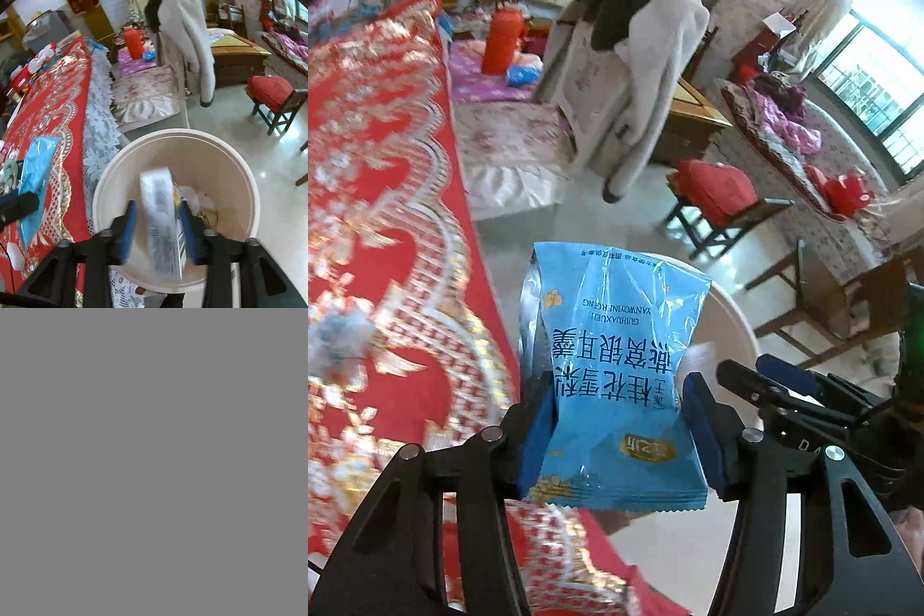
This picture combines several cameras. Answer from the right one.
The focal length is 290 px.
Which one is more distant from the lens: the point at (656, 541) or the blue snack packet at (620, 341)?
The point at (656, 541)
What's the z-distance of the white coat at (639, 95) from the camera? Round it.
44 centimeters
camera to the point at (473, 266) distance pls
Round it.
21 centimeters
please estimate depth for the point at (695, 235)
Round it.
131 centimeters
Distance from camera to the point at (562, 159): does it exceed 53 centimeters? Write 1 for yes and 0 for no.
1
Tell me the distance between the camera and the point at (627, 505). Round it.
9 centimeters
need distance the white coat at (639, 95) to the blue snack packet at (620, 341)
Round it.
52 centimeters
